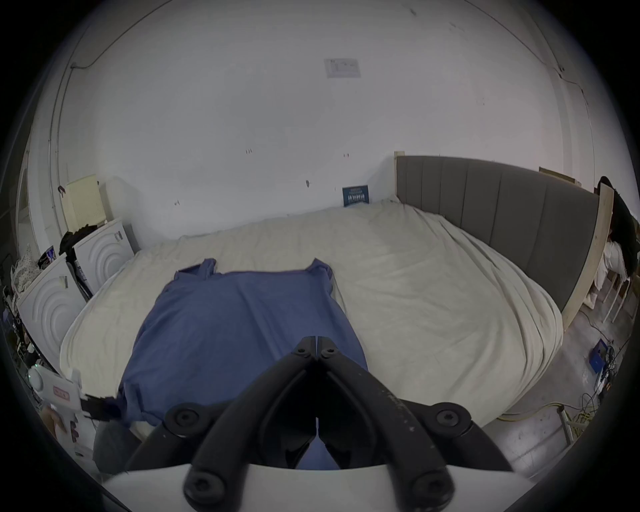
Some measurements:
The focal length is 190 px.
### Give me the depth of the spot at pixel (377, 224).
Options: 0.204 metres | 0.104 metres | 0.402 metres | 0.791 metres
0.791 metres

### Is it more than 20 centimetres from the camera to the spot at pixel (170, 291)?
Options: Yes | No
Yes

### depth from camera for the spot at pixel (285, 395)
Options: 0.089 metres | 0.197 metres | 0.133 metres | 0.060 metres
0.060 metres

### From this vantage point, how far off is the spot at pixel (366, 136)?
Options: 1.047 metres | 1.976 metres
1.047 metres

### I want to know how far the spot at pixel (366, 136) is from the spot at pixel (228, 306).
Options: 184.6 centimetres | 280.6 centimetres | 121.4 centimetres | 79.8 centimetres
121.4 centimetres

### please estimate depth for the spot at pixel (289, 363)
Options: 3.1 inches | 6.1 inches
3.1 inches

